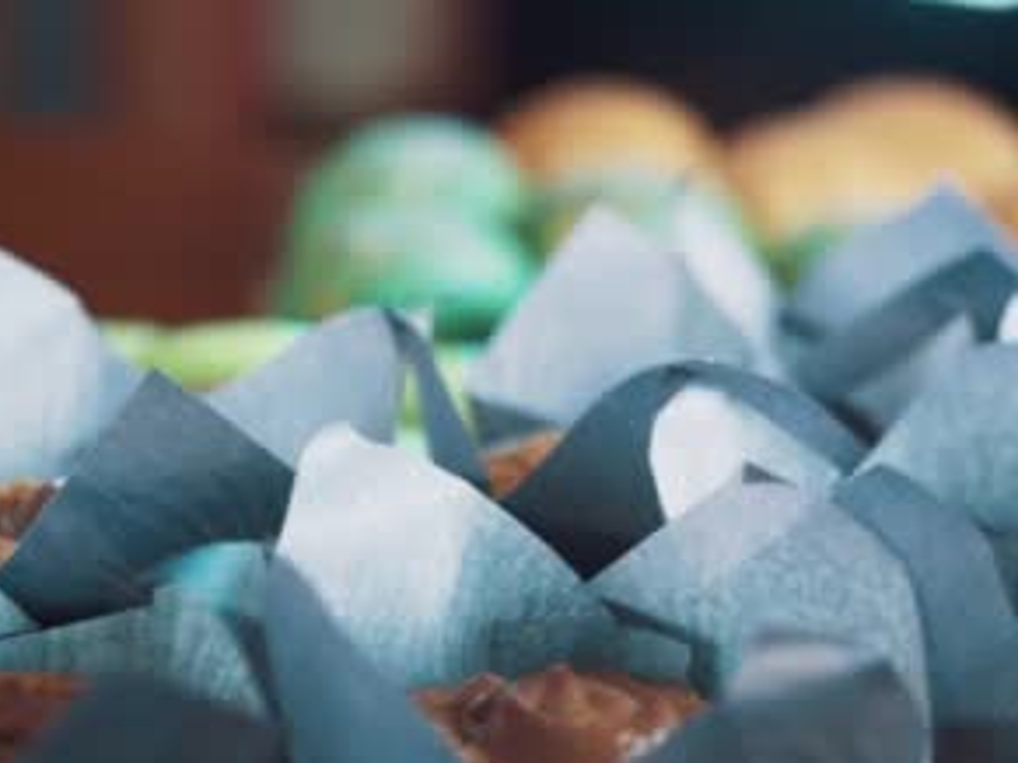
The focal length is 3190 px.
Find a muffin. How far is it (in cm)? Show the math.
Pixel: (550, 733)
Edges: (453, 747), (701, 708)
Size in pixels = √((701 − 453)² + (747 − 708)²) = 251 px
Actual size ≈ 3.2 cm
Depth = focal length × actual size / size in pixels = 3190 × 3.2 / 251 = 40.7 cm
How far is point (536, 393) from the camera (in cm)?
51.1
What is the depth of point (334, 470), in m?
0.411
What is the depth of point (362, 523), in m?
0.411
